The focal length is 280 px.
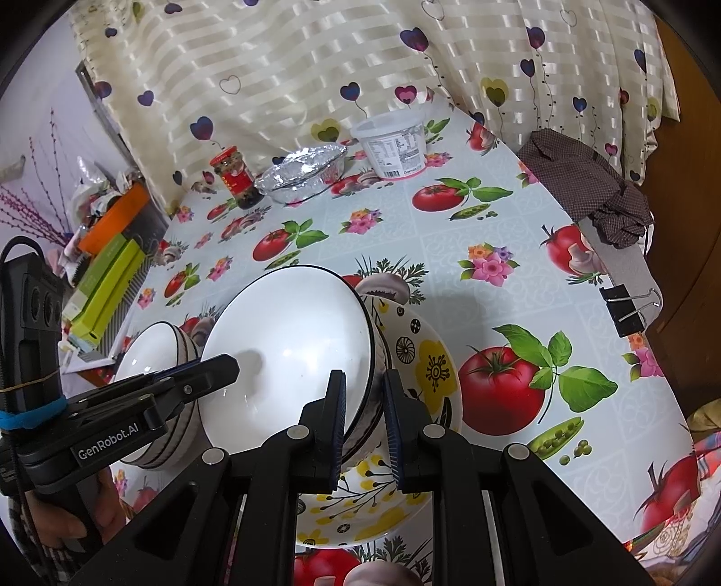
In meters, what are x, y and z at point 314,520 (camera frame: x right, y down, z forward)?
(-0.028, 0.131, 0.130)

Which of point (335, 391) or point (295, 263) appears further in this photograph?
point (295, 263)

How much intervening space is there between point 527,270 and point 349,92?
539mm

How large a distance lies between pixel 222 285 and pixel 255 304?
0.830ft

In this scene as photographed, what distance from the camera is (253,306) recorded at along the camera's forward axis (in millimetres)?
172

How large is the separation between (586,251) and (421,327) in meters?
0.201

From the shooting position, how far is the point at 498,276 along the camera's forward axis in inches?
9.03

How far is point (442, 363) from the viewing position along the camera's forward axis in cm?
15.5

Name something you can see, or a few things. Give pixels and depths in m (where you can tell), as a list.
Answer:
- binder clip (627, 307)
- yellow flowered plate (428, 361): 0.167 m
- brown cloth (586, 185)

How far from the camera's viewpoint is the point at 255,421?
0.517 ft

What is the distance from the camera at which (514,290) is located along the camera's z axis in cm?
21.5

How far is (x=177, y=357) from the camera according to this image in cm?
22.3

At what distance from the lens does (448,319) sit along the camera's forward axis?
0.732ft

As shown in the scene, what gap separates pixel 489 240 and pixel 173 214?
0.737m

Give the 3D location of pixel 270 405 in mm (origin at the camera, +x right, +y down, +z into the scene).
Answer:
(-58, 64, 166)

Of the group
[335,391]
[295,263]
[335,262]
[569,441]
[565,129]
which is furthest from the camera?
[565,129]

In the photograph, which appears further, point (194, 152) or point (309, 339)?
point (194, 152)

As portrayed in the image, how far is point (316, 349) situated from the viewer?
0.169 meters
